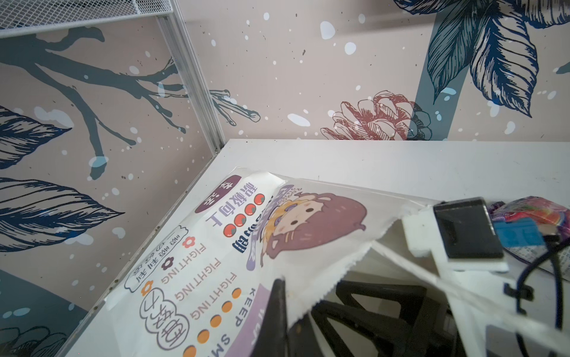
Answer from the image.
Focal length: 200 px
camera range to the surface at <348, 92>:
19.3 inches
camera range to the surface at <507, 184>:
14.3 inches
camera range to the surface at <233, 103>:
22.9 inches
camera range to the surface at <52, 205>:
11.9 inches
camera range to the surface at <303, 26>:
17.0 inches
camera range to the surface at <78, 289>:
13.2 inches
